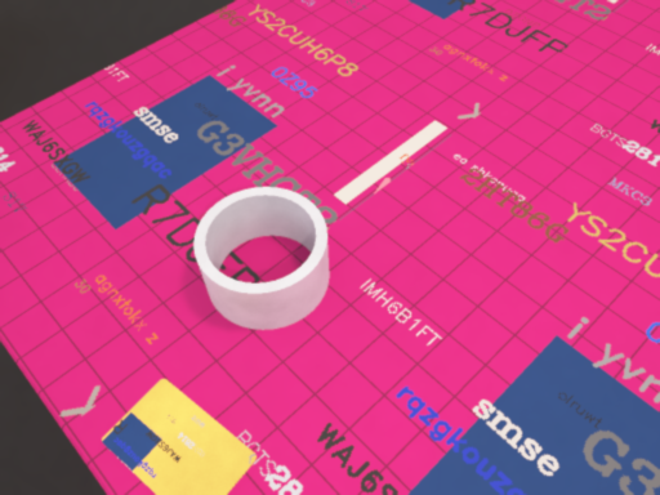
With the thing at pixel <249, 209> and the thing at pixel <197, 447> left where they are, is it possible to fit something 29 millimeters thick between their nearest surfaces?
Yes.
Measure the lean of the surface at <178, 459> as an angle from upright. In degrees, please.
Around 90 degrees.
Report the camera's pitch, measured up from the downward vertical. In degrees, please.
Around 36 degrees.
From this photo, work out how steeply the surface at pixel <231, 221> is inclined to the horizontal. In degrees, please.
Around 90 degrees.
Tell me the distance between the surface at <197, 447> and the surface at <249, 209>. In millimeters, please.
Around 169 millimeters.
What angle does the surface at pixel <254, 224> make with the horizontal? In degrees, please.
Around 90 degrees.
